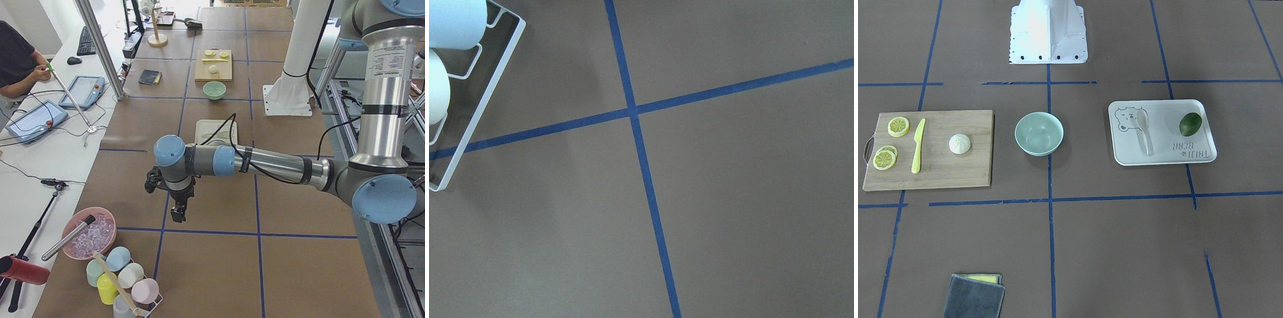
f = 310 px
* **point (818,36) to the cup rack at (491,88) straight line:** 0.380 m
* **estimated depth of the cup rack at (491,88):** 0.360 m
* **d(point (541,209), point (547,127)):** 0.100 m
* **point (792,249) depth estimate:** 0.367 m
* **point (809,170) z distance from camera:** 0.359 m
